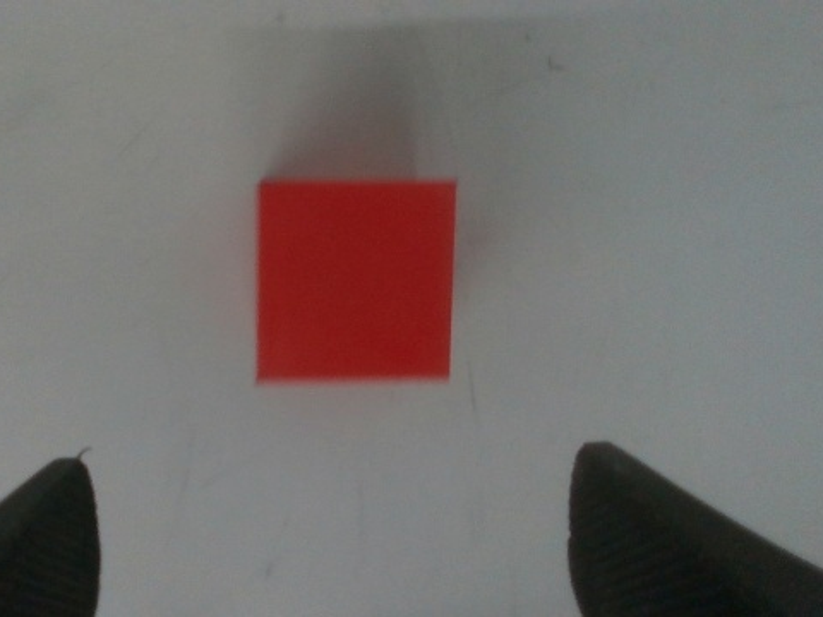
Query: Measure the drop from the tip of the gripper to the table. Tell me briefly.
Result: The fingertips are 0.122m off the table.
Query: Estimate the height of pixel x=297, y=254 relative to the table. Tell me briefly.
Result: Measured up from the table, pixel x=297, y=254 is at 0.044m.
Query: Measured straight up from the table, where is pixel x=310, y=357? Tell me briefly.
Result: Pixel x=310, y=357 is 0.044m above the table.
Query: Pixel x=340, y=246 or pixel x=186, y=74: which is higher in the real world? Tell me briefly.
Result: Of pixel x=340, y=246 and pixel x=186, y=74, pixel x=340, y=246 is higher.
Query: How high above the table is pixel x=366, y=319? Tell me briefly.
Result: Measured up from the table, pixel x=366, y=319 is at 0.045m.
